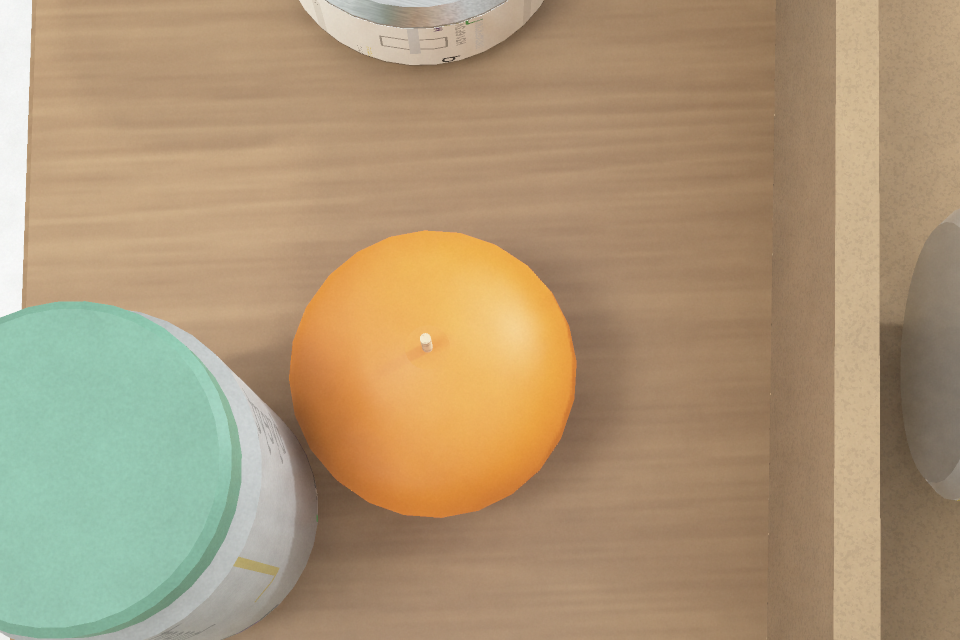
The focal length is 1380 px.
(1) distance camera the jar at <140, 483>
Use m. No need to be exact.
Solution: 0.26
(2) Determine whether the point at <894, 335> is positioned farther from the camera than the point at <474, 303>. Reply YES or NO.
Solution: YES
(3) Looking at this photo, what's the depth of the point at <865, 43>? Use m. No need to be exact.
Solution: 0.33
